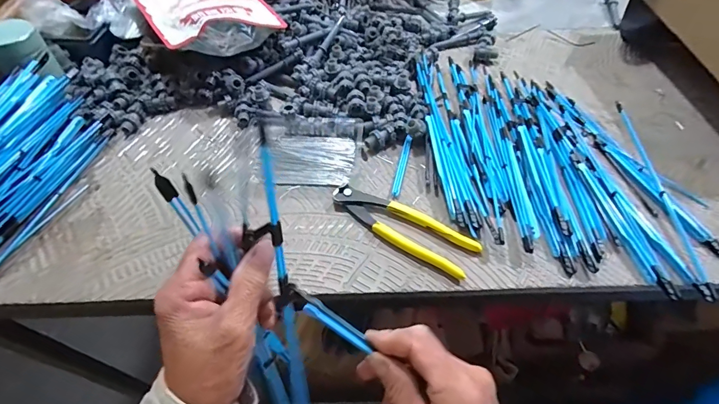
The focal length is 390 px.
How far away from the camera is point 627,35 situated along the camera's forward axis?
619 millimetres

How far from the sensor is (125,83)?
550 millimetres

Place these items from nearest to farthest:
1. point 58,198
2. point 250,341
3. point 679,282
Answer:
1. point 250,341
2. point 679,282
3. point 58,198

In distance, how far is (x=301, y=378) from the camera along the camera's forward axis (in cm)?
91.4

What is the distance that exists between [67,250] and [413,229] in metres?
0.38

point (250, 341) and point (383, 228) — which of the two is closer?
point (250, 341)

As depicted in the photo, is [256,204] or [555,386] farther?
[555,386]

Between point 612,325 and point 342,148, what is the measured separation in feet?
2.56

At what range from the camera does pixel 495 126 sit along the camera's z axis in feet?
1.64

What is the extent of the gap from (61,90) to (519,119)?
562 millimetres

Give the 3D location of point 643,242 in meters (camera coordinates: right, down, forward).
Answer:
(0.284, 0.040, 0.388)

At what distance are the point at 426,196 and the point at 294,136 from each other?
7.43 inches

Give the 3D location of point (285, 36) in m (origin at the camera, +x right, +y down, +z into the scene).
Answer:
(-0.112, -0.251, 0.587)

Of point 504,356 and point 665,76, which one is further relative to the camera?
point 504,356

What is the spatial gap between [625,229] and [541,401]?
0.79 meters

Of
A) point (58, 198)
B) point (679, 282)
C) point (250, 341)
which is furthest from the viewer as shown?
point (58, 198)

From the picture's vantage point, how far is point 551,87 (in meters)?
0.55

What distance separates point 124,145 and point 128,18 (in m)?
0.23

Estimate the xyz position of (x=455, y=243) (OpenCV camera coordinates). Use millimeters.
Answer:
(100, 43, 405)

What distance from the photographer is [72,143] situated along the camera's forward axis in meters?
0.48

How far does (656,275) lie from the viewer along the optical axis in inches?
14.43

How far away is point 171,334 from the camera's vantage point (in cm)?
22.1

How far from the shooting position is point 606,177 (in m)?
0.44
